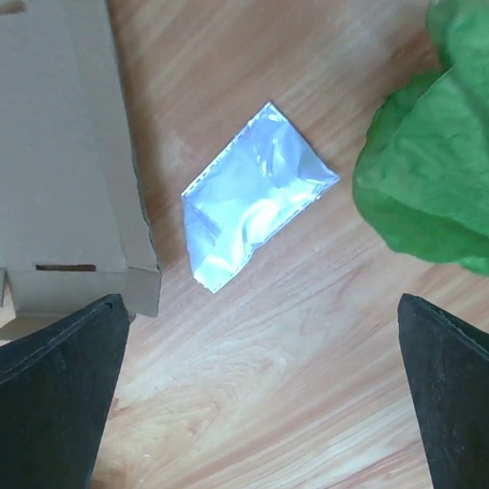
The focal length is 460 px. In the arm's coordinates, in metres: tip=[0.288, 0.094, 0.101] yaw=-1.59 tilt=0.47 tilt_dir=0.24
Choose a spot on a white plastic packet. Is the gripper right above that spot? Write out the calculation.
White plastic packet: at (268, 176)
Where the gripper would land: (274, 219)
Error right in the picture ≈ -0.002 m
Error up in the picture ≈ 0.021 m
Picture right, in the arm's axes = (cos(yaw), sin(yaw)) = (cos(-1.59), sin(-1.59)) = (-0.019, -1.000)
Picture up, in the arm's axes = (-sin(yaw), cos(yaw)) = (1.000, -0.019)
Move = error right × picture right + error up × picture up = -0.002 × (-0.019, -1.000) + 0.021 × (1.000, -0.019) = (0.021, 0.002) m
Target = tip + move = (0.288, 0.094) + (0.021, 0.002) = (0.309, 0.096) m
Distance to move = √(0.021² + 0.002²) = 0.021 m
Lined up (within 0.02 m)? 0.021 ≥ 0.02, so no
